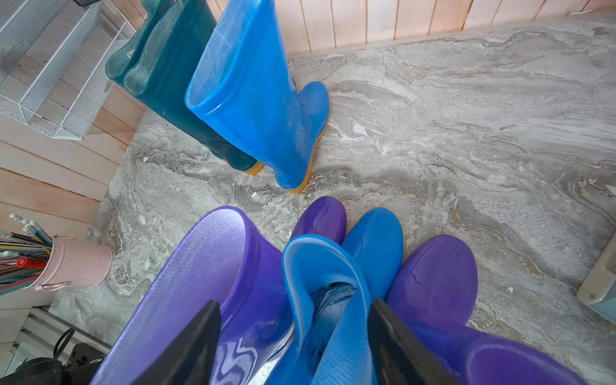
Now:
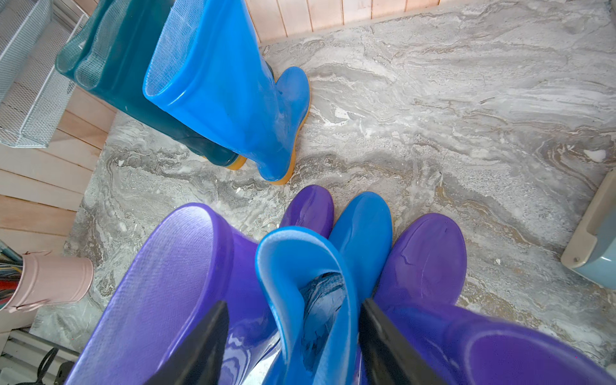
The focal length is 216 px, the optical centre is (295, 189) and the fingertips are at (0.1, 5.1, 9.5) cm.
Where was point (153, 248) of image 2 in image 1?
[190, 243]
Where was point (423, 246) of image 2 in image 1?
[433, 267]
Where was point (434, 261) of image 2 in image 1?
[444, 283]
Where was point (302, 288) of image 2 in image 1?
[312, 295]
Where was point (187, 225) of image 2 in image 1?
[219, 225]
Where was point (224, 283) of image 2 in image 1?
[250, 282]
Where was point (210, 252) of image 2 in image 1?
[235, 251]
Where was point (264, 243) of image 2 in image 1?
[289, 248]
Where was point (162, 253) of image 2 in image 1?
[196, 248]
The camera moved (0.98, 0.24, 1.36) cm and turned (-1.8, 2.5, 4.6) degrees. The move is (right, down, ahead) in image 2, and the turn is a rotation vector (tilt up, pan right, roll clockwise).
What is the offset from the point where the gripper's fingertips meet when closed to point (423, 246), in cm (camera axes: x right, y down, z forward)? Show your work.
Match in image 1: (433, 267)
Lens distortion: small
Corrected for the turn = (433, 267) rotated by (1.8, -2.5, -4.6) degrees = (424, 247)
Parallax in x = 424 - 423 = 1 px, too small to triangulate
Depth ≈ 28.4 cm
Right of the camera ≈ 16.9 cm
Down from the camera ≈ 7.0 cm
From the fingertips = (right, down, depth) - fingertips = (16.9, 7.0, 28.4) - (0.1, 5.1, 9.5) = (16.8, 1.9, 18.9) cm
Is that point where the fingertips would close? no
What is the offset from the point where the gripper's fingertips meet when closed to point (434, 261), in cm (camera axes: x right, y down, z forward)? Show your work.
Match in image 1: (444, 283)
Lens distortion: small
Corrected for the turn = (444, 283) rotated by (1.8, -2.5, -4.6) degrees = (435, 261)
Parallax in x = 435 - 434 = 1 px, too small to triangulate
Depth ≈ 27.1 cm
Right of the camera ≈ 17.6 cm
Down from the camera ≈ 8.4 cm
From the fingertips = (right, down, depth) - fingertips = (17.6, 8.4, 27.1) - (0.1, 5.1, 9.5) = (17.5, 3.3, 17.6) cm
Is that point where the fingertips would close? no
